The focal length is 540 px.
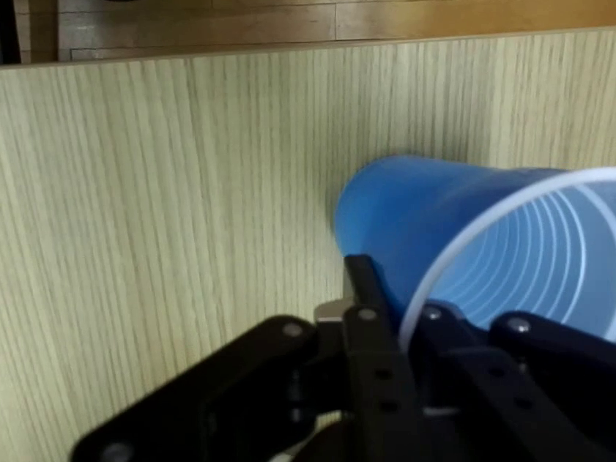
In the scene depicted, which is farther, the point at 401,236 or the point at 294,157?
the point at 294,157

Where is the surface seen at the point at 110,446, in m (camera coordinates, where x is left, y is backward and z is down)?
(0.032, -0.084, 0.035)

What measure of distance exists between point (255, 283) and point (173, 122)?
0.281 ft

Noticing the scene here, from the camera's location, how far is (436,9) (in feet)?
3.28

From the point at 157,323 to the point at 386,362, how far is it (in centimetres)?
18.5

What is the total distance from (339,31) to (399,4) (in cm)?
11.7

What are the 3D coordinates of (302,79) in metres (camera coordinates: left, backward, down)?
(0.003, -0.234, -0.066)

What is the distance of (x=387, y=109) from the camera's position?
24.2 centimetres

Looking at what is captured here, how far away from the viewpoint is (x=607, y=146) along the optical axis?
0.26 m

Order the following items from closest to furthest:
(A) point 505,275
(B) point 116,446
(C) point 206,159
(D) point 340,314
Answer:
(B) point 116,446 < (D) point 340,314 < (A) point 505,275 < (C) point 206,159

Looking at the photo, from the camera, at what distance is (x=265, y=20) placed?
0.98 metres

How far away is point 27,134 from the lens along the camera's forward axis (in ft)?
0.76

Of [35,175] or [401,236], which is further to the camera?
[35,175]

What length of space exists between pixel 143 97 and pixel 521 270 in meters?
0.17

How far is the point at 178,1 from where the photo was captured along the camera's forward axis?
95.4 centimetres

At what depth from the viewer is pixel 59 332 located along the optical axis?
0.851ft

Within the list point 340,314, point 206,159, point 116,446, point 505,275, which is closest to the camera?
point 116,446

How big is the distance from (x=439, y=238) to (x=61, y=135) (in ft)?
0.58

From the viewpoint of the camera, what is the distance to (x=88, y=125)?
0.23m

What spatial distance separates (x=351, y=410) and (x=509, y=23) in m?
1.08

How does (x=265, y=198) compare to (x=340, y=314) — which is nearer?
(x=340, y=314)

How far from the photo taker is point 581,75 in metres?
0.25

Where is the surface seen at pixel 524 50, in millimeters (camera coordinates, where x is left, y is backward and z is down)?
(-93, -241, -78)
